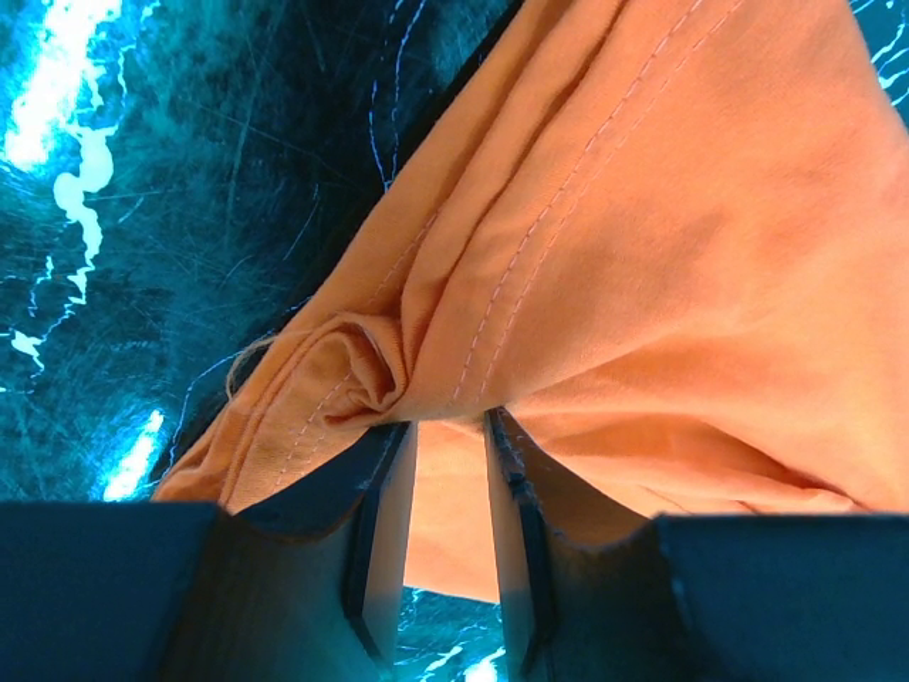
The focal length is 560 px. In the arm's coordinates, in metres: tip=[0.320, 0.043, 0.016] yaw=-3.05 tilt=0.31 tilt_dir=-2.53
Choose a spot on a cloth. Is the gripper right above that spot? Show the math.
Cloth: pixel (639, 247)
Where the gripper would land: (449, 418)
Offset right in the image ≈ 0.044 m
Offset up in the image ≈ 0.048 m
Image right, in the arm's axes = (cos(yaw), sin(yaw)) = (cos(-3.05), sin(-3.05)) = (-0.996, -0.091)
Image up, in the arm's axes = (-sin(yaw), cos(yaw)) = (0.091, -0.996)
Move = offset right × image right + offset up × image up = 0.044 × (-0.996, -0.091) + 0.048 × (0.091, -0.996) = (-0.039, -0.052) m
Target = tip + move = (0.320, 0.043) + (-0.039, -0.052) = (0.281, -0.009) m
Distance to move = √((-0.039)² + (-0.052)²) = 0.065 m
Lined up (within 0.02 m)? 0.065 ≥ 0.02, so no
